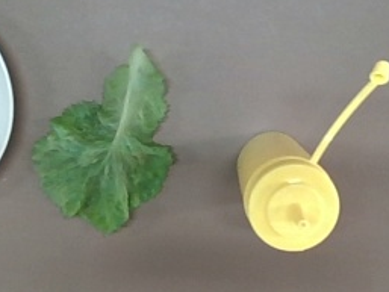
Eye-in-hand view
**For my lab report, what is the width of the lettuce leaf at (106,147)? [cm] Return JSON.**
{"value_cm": 14.2}

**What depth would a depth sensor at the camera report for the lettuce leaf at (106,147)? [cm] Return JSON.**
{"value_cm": 53.4}

